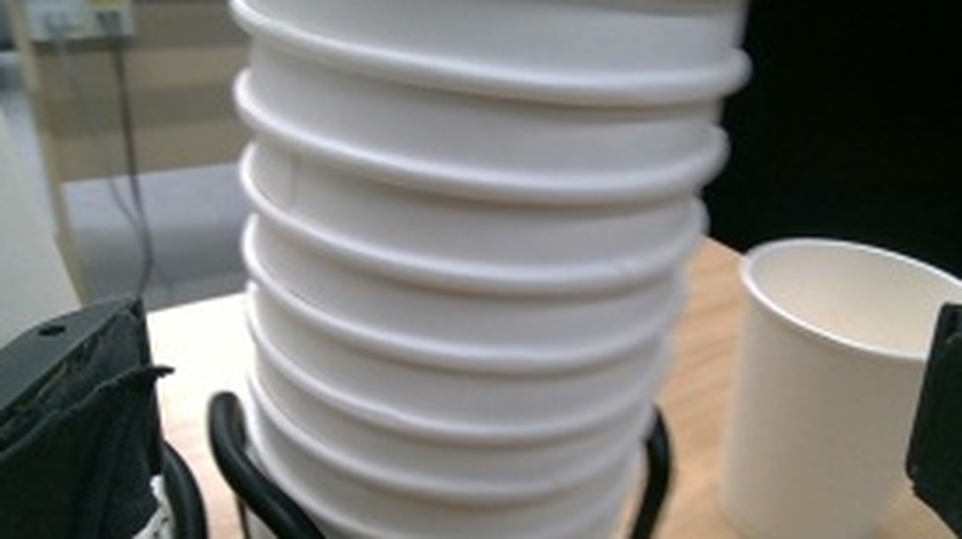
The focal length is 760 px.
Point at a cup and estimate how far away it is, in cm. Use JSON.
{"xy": [848, 299], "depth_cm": 30.7}
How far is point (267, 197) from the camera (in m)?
0.125
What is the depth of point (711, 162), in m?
0.126
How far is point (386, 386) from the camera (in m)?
0.125
